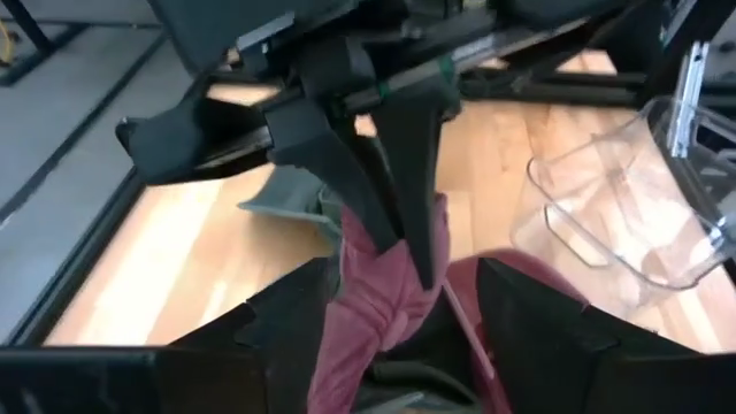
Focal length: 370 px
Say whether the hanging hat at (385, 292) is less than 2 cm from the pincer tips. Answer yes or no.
no
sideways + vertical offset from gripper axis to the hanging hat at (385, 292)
left by 0.4 cm, down by 2.6 cm
